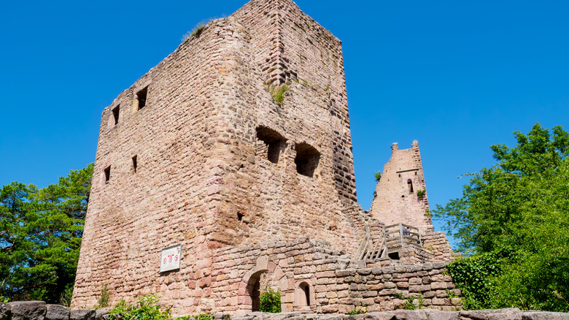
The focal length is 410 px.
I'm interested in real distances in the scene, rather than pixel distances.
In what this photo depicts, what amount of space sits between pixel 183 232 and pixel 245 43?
5675 millimetres

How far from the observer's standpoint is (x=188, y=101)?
450 inches

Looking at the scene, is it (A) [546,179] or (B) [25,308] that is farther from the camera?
(A) [546,179]

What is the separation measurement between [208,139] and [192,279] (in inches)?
130

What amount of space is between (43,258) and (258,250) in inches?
603

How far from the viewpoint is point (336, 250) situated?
8.34 m

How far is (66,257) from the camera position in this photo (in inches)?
758

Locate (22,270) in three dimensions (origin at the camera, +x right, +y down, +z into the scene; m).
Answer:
(-11.84, 4.99, 18.61)

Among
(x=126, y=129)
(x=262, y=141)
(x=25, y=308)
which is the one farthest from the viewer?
(x=126, y=129)

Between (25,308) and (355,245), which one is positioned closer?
(25,308)

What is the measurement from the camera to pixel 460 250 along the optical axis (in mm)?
15258

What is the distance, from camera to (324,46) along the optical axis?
48.2 ft

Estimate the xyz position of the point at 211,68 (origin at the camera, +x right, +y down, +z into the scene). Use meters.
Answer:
(-1.97, -2.47, 11.10)

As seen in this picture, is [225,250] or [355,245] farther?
[355,245]

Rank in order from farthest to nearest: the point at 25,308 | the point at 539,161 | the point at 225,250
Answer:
the point at 539,161 → the point at 225,250 → the point at 25,308

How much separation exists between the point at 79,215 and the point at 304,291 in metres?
18.3

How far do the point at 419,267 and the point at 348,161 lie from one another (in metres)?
6.89

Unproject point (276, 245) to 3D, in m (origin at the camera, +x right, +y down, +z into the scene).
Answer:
(-0.15, 1.70, 8.19)

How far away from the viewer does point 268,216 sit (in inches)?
399

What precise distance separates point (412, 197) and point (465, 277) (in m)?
22.0

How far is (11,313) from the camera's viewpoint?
4.08 meters

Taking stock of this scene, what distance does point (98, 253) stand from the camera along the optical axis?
12922 millimetres

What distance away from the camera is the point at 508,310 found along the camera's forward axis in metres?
4.29
